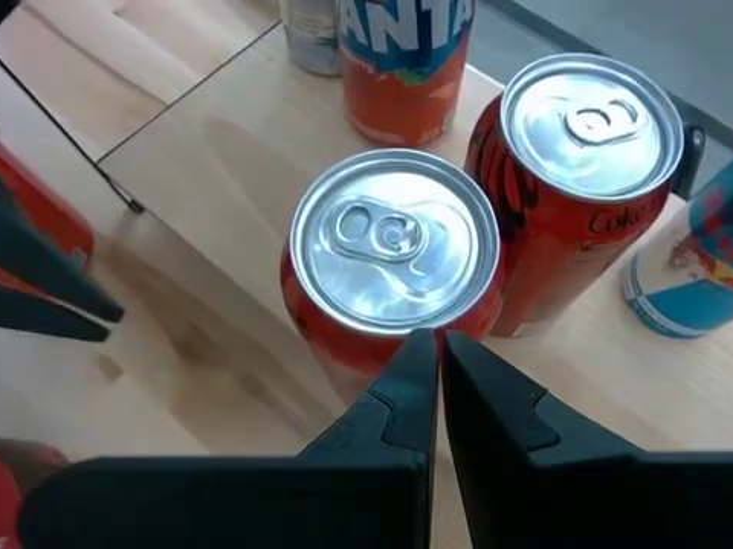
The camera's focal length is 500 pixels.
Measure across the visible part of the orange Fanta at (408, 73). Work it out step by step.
Actual size ≈ 6.1 cm
Edges: (341, 73), (463, 73)
Size in the image = 463 - 341 = 122 px
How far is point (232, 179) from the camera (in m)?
0.277
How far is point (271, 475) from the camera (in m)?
0.034
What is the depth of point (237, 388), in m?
0.276
